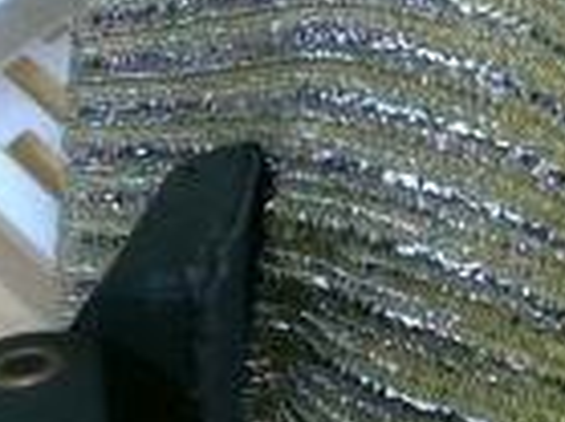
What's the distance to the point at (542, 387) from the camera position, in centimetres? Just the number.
8.0
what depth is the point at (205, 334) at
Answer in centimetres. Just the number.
7.3
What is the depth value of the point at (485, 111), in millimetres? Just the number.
83
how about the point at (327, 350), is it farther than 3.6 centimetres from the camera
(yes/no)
Yes.
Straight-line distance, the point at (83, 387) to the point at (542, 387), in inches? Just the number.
1.6
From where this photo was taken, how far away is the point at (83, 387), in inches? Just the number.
2.6
